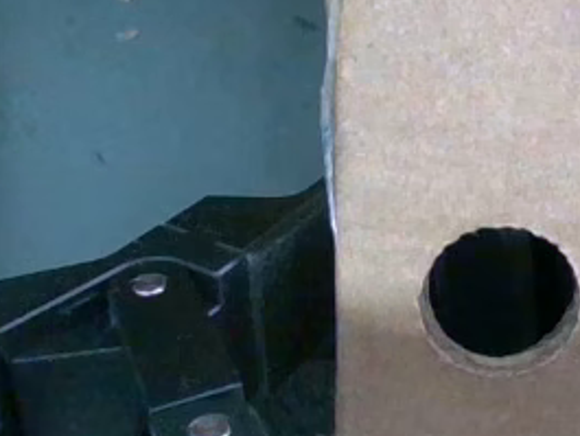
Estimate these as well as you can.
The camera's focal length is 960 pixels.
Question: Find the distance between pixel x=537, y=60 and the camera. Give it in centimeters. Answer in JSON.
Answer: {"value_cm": 11.3}

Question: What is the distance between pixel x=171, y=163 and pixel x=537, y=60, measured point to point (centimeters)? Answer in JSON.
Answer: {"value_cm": 29.2}

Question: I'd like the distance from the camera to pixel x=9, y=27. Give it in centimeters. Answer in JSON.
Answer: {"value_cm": 38.5}

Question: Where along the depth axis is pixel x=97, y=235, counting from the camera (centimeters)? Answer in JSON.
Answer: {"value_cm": 40.4}

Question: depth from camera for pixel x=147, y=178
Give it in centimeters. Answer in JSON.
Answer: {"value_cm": 39.7}

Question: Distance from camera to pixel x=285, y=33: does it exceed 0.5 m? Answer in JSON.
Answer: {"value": false}

